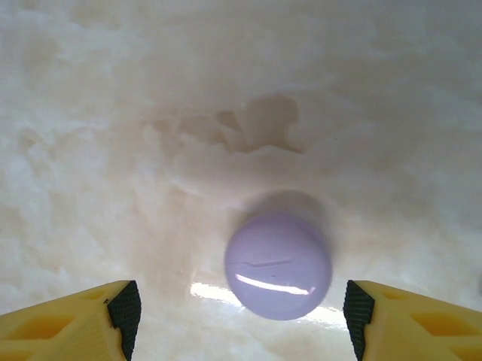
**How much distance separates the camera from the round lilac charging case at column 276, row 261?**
132 mm.

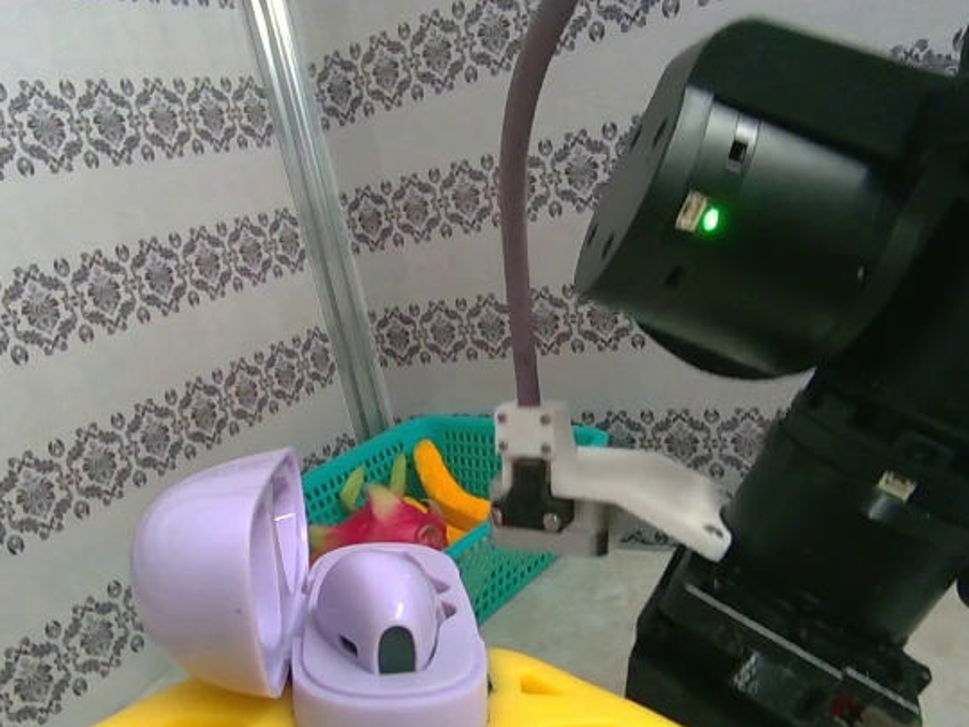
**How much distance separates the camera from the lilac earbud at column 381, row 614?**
68 mm.

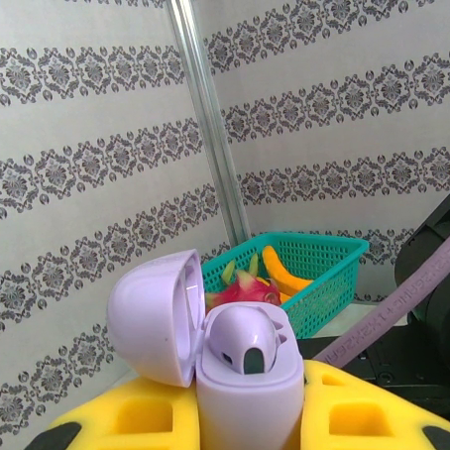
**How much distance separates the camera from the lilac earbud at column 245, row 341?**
68 mm.

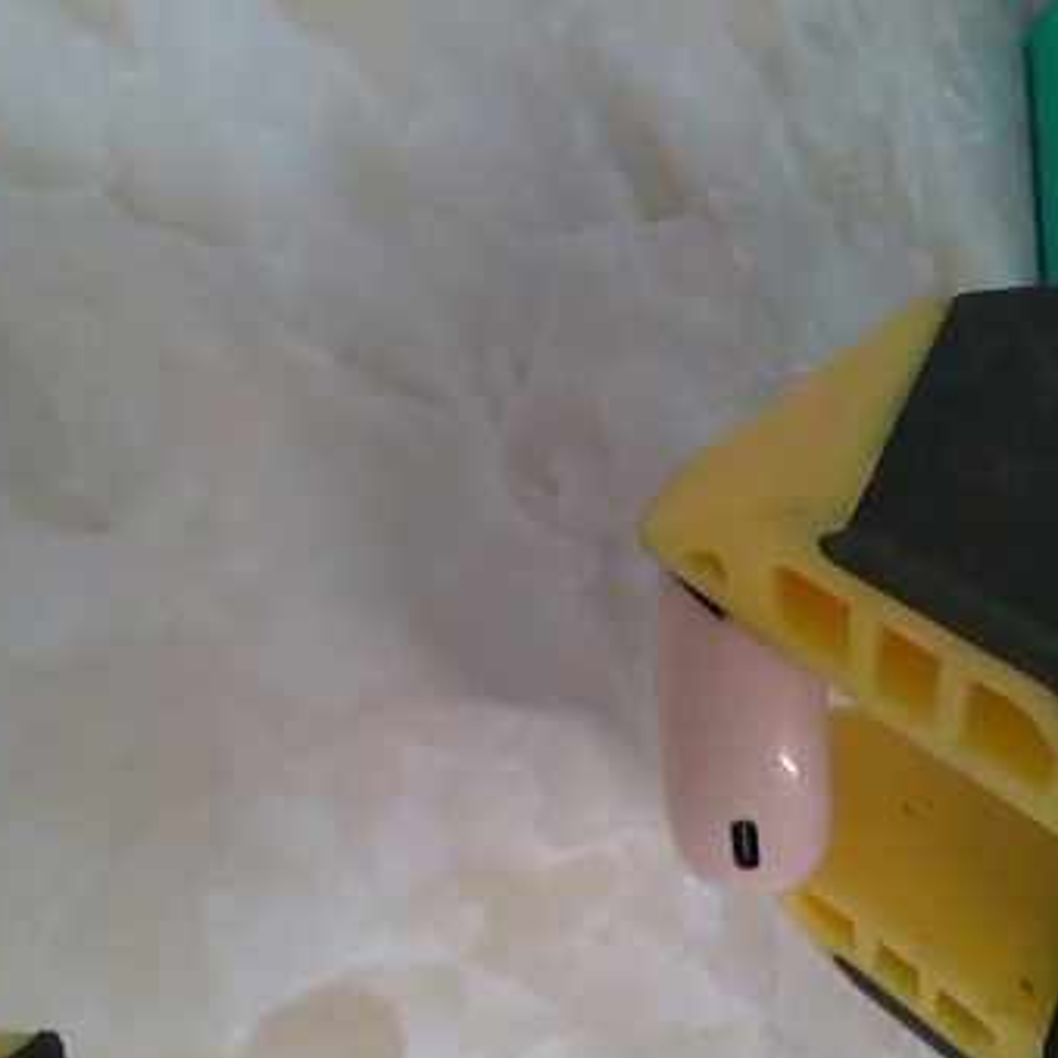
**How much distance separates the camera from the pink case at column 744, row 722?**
138 mm.

